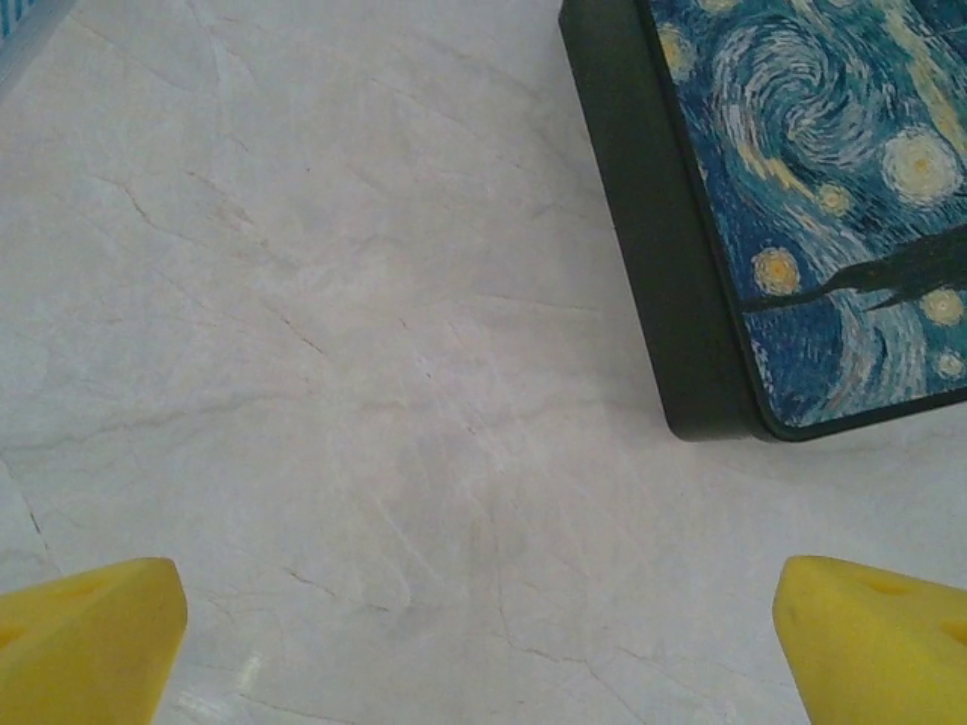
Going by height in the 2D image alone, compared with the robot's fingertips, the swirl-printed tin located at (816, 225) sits higher.
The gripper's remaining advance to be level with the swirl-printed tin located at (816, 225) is 0.14 m.
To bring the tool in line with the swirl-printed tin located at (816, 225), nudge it right.
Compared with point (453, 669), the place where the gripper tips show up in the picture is higher.
